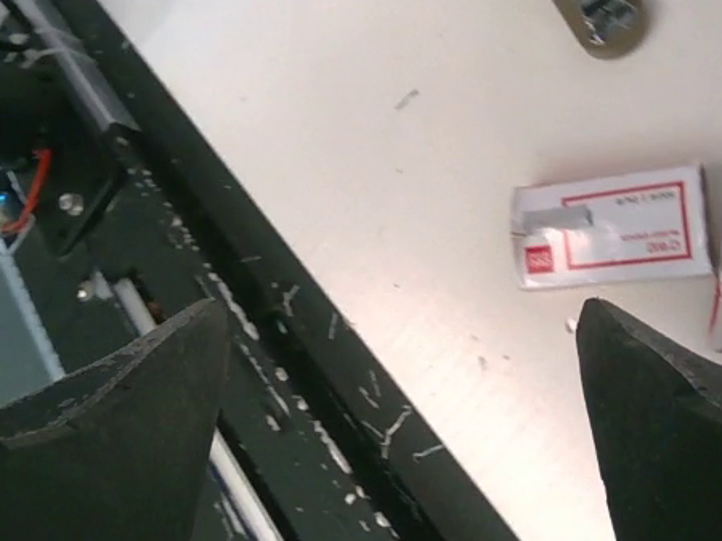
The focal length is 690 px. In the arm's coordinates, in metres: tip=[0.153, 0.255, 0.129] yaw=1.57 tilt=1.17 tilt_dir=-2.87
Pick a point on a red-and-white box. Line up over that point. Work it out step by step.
Red-and-white box: pixel (615, 228)
Spot straight below the gripper: (581, 336)
Gap right in the picture ≈ 0.019 m
Gap up in the picture ≈ 0.035 m
Picture right, in the arm's axes = (cos(yaw), sin(yaw)) = (cos(1.57), sin(1.57)) = (0.001, 1.000)
Picture up, in the arm's axes = (-sin(yaw), cos(yaw)) = (-1.000, 0.001)
Move = gap right * picture right + gap up * picture up = 0.019 * (0.001, 1.000) + 0.035 * (-1.000, 0.001) = (-0.035, 0.019) m
Goal = tip + move = (0.153, 0.255) + (-0.035, 0.019) = (0.118, 0.274) m
Length of the move = sqrt((-0.035)^2 + 0.019^2) = 0.040 m
Lined up before the move (within 0.02 m)? 0.040 >= 0.02, so no
